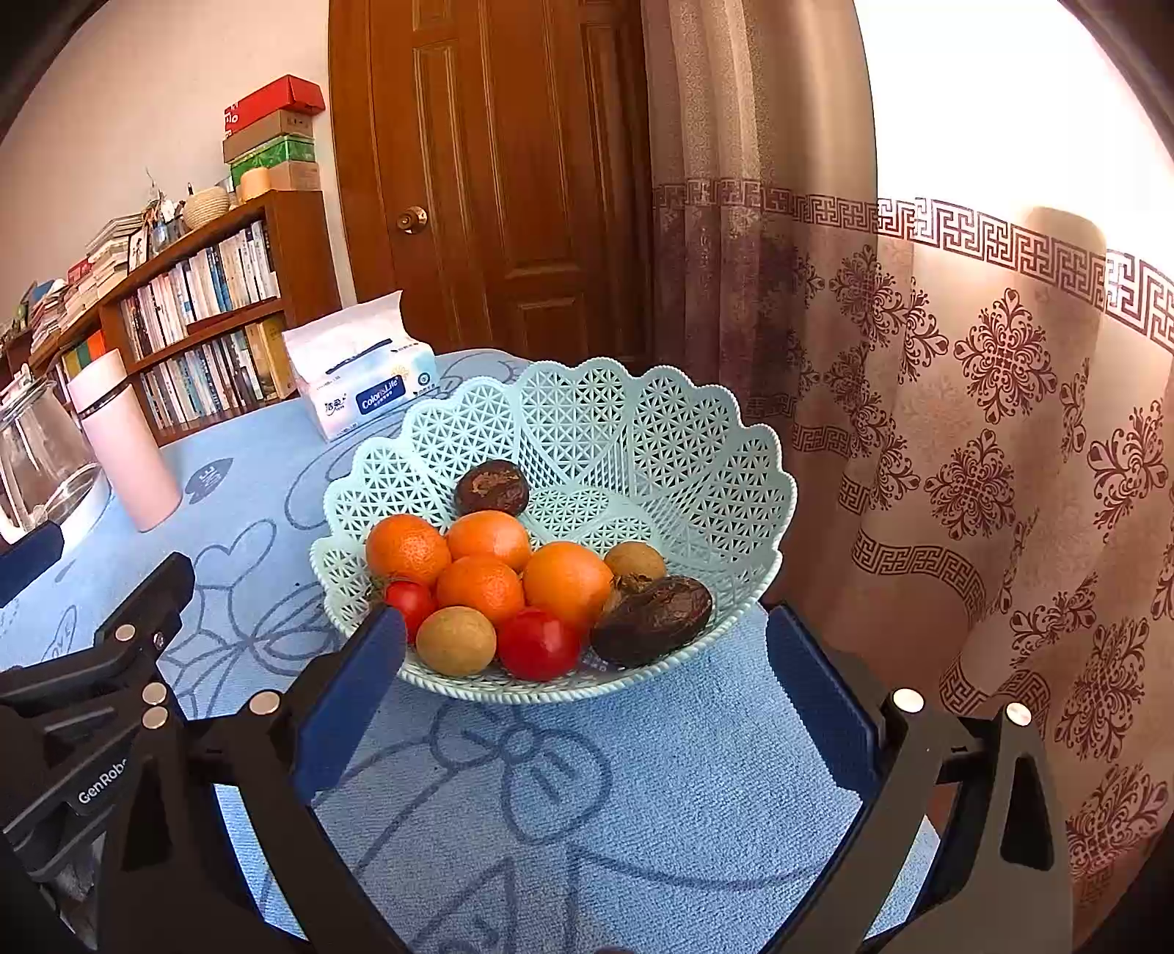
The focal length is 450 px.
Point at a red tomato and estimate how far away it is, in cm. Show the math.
Position in the image: (540, 647)
Opposite edges: (497, 644), (582, 644)
Apparent span = 582 - 497 = 85 px
Physical span ≈ 2.9 cm
Distance = focal length × physical span / apparent span = 450 × 2.9 / 85 = 15.4 cm
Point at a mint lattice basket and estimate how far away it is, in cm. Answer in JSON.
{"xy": [654, 459], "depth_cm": 25.9}
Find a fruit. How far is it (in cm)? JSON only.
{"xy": [405, 544], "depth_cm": 17.1}
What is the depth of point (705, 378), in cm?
78.7
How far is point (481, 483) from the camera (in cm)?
24.3
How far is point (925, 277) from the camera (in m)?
0.31
